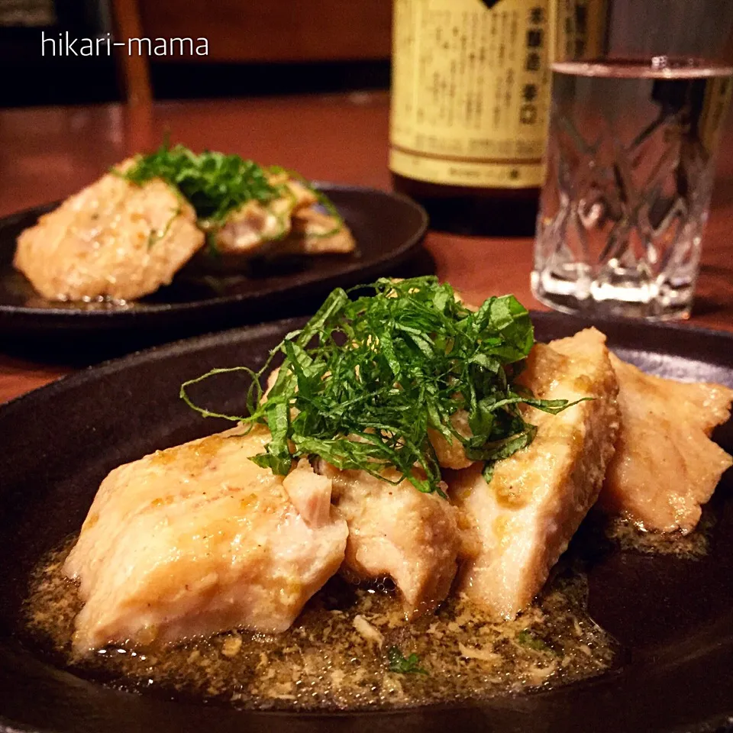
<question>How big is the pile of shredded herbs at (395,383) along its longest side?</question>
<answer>about 7.8 centimetres</answer>
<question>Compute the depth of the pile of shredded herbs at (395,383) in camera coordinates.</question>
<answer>about 28.8 centimetres</answer>
